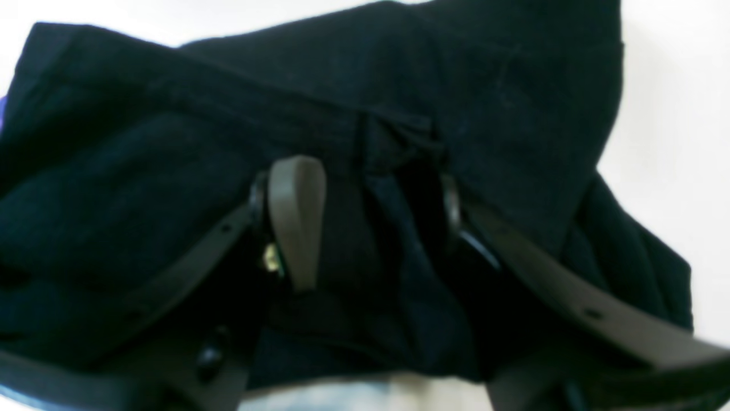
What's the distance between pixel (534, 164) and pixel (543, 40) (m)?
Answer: 0.048m
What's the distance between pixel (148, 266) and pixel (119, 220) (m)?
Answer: 0.021m
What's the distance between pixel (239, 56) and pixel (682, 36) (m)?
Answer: 0.185m
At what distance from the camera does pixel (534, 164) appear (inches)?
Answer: It's 4.4in away.
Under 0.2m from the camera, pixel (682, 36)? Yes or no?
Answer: Yes
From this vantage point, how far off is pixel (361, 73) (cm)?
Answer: It's 11.9cm away.
